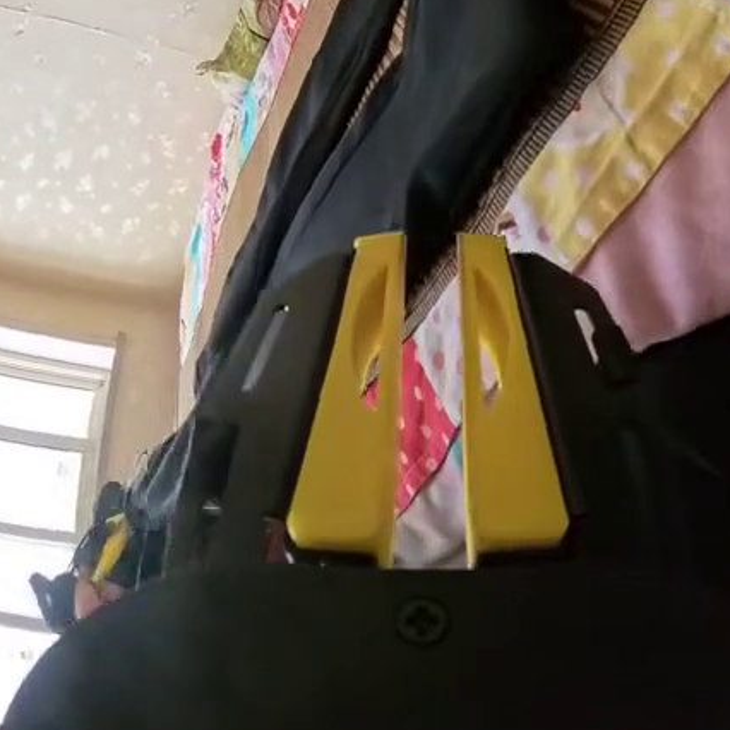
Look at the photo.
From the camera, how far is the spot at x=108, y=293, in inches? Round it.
Around 109 in.
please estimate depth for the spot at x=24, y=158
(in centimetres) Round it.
Maybe 194 cm.
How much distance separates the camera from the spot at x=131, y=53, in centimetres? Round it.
It's about 166 cm away.
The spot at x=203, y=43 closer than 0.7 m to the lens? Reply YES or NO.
NO
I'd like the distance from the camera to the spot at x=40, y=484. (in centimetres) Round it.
It's about 220 cm away.
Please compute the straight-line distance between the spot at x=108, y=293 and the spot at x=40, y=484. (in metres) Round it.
Somewhere around 1.22 m.
